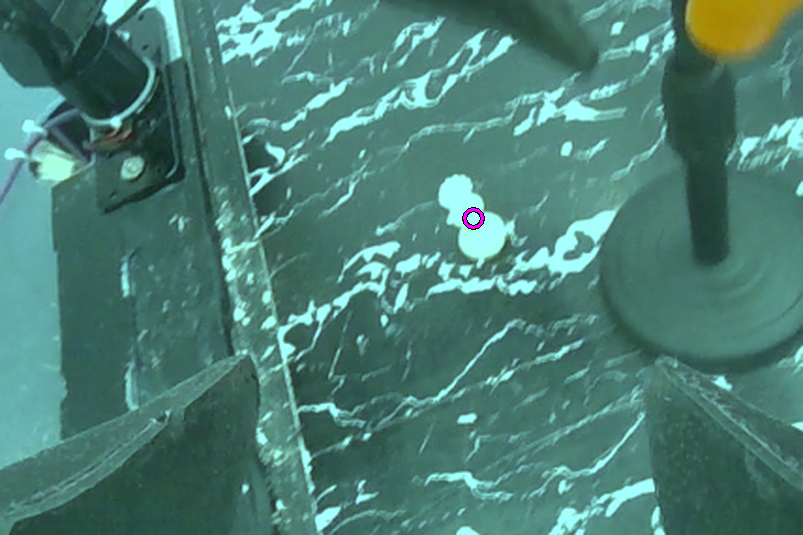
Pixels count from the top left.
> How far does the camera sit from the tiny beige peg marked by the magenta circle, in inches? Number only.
14.9
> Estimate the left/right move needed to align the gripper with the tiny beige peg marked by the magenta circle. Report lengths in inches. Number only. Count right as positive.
+0.4
